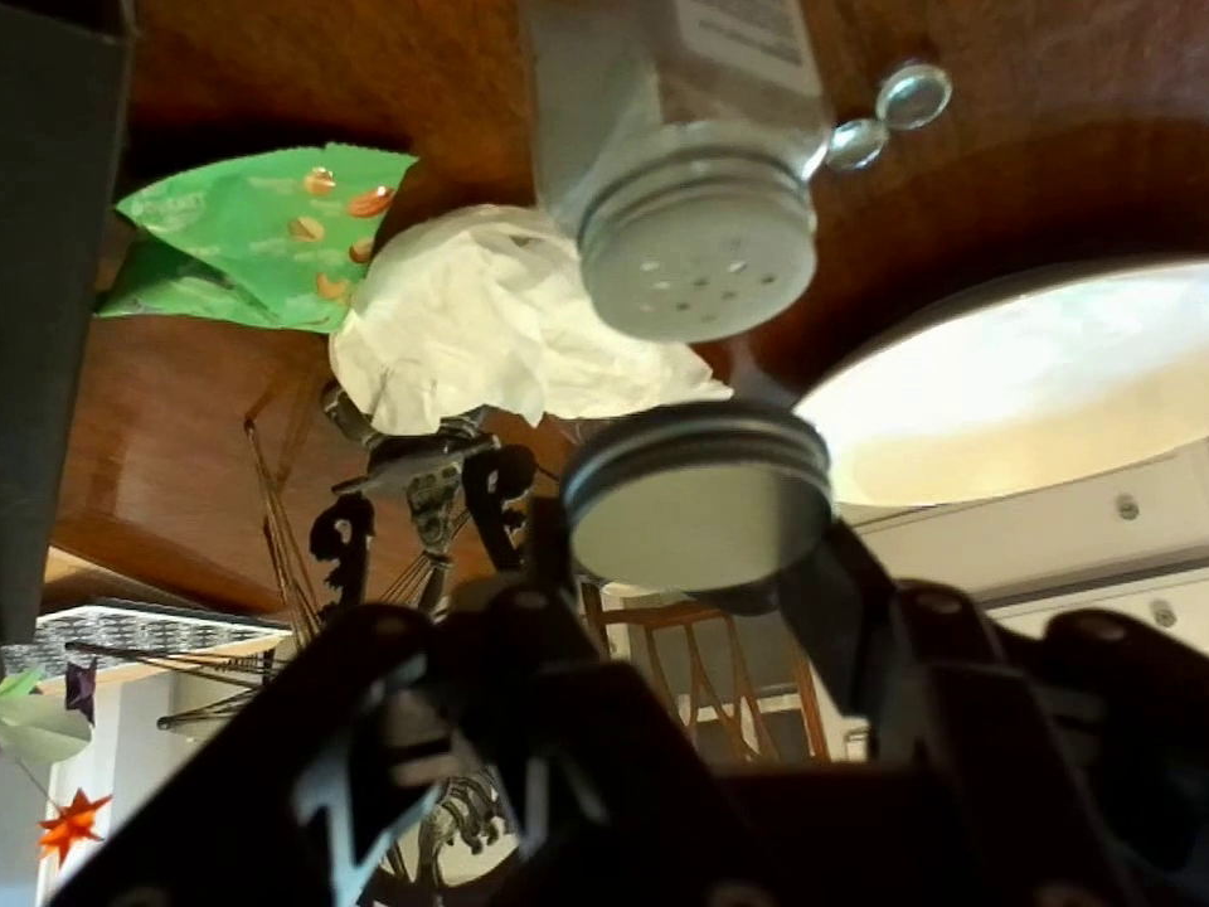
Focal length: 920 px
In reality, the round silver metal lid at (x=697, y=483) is 3.9 cm wide.
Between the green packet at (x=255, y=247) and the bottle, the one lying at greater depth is the green packet.
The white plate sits 40.8 cm from the camera.
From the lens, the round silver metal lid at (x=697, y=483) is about 13.7 cm away.
